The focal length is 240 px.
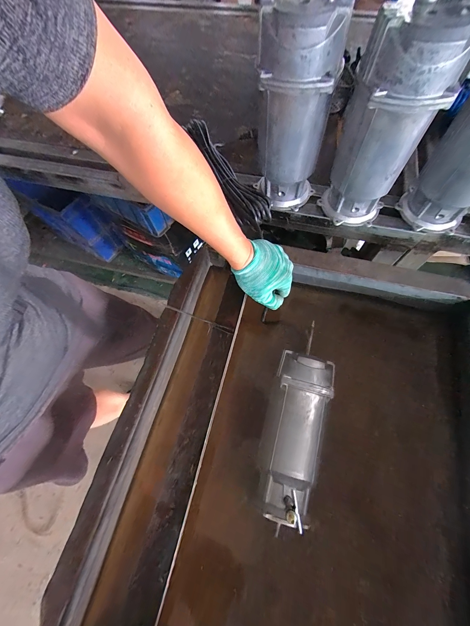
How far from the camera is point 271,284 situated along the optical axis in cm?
40.6

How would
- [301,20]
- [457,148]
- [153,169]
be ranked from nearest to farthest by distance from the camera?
[153,169]
[301,20]
[457,148]

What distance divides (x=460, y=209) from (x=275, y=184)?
0.38m

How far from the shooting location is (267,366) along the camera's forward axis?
60.8 centimetres

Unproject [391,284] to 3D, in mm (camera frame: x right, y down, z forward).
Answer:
(314, -60, 469)

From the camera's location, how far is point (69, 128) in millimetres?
217

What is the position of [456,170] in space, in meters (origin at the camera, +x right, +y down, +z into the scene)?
(0.376, -0.244, 0.382)

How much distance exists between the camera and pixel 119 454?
0.40 meters

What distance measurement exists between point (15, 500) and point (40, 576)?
0.31 m

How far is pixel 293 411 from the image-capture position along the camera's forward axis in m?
0.48

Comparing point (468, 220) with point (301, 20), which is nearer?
point (301, 20)

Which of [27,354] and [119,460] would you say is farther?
[119,460]

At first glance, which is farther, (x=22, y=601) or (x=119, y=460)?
(x=22, y=601)

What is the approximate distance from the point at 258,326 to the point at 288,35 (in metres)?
0.51

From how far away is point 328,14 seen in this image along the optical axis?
281 millimetres

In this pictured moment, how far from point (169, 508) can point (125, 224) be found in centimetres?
101.4

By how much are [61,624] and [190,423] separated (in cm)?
26.9

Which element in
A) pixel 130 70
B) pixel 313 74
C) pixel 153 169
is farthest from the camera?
pixel 313 74

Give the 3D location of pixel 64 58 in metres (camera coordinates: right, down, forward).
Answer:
(-0.115, -0.173, 0.162)

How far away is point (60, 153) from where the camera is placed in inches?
26.35

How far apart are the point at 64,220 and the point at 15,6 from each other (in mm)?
1362

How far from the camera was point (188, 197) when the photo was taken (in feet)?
0.90

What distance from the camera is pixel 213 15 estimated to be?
1.06 m
